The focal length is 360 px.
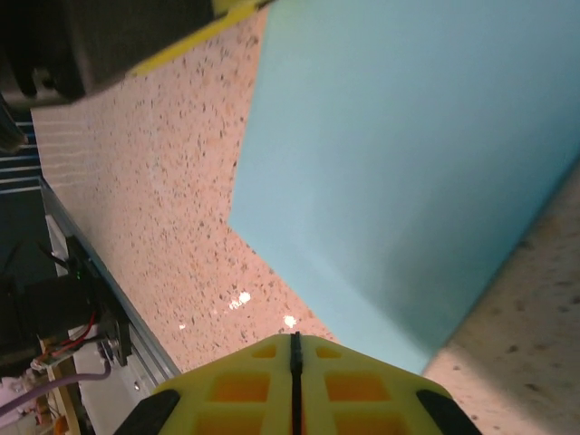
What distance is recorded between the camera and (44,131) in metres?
0.485

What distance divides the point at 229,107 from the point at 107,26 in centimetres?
7.1

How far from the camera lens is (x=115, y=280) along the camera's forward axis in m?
0.355

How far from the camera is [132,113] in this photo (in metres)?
0.226

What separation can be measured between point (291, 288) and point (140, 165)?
15.2 centimetres

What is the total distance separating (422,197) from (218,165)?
0.098 m

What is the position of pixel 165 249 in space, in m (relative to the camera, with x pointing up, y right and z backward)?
(-0.019, -0.083, -0.233)

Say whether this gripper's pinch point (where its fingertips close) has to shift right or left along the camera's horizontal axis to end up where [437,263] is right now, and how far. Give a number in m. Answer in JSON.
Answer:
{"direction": "right", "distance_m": 0.036}

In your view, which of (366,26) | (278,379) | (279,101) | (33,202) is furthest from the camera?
(33,202)

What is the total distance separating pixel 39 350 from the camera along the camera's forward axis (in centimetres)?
35.1

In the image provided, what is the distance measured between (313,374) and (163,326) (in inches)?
9.15

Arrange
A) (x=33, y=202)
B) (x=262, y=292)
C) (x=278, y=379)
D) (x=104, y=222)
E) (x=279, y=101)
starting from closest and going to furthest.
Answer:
(x=278, y=379) < (x=279, y=101) < (x=262, y=292) < (x=104, y=222) < (x=33, y=202)

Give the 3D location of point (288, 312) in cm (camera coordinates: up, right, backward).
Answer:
(-3.7, -0.1, -14.5)

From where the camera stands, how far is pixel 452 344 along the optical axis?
0.306ft

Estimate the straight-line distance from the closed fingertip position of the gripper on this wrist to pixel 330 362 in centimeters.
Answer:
2.2

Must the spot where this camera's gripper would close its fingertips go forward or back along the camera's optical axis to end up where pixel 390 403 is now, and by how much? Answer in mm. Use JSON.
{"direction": "back", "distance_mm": 35}

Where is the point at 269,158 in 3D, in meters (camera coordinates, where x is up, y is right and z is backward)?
(0.024, -0.008, -0.133)

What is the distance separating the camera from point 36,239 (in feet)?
2.142

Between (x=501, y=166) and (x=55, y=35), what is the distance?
10.5cm

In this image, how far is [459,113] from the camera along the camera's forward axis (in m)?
0.080

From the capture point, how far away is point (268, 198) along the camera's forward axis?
0.139m

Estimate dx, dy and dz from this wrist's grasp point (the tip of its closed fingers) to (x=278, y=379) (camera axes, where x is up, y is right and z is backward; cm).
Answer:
(0.5, -0.4, 2.7)

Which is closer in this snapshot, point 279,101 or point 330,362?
point 330,362

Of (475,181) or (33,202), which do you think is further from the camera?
(33,202)

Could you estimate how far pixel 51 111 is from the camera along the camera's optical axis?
0.423 meters

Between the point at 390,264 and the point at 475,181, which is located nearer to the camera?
the point at 475,181
